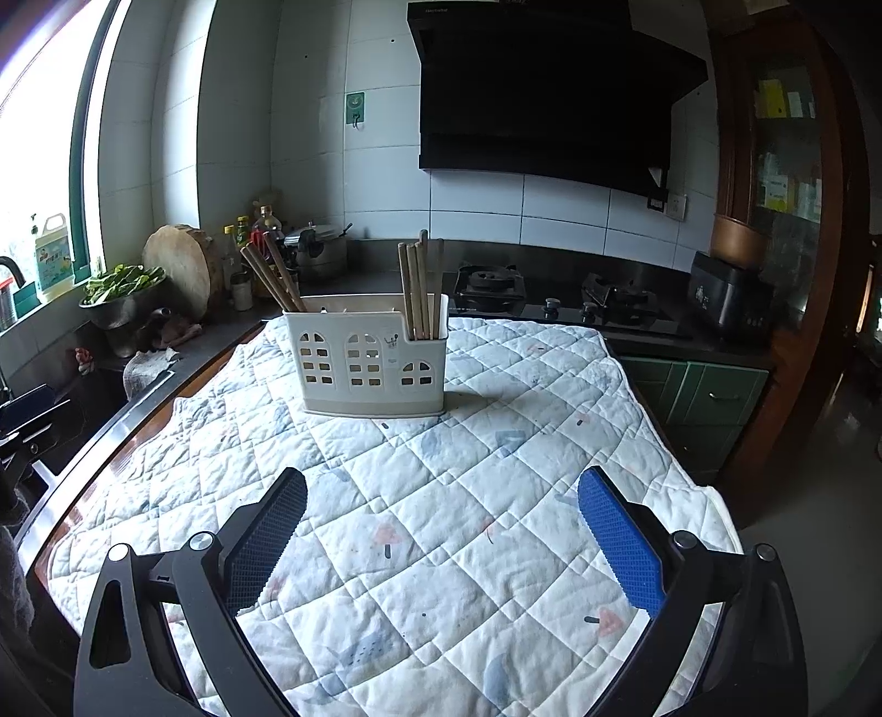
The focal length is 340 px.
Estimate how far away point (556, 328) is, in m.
0.68
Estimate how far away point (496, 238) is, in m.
1.14
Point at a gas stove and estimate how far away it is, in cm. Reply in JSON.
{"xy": [488, 292], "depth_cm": 92.3}
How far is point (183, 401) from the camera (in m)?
0.41
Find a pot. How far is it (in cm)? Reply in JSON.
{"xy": [317, 250], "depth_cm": 95.4}
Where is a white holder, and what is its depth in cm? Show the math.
Location: (359, 367)
Opposite edges: (294, 356), (445, 356)
Apparent size = 445 - 294 = 151 px
True size ≈ 18.3 cm
Depth = focal length · true size / apparent size = 340 · 18.3 / 151 = 41.2 cm
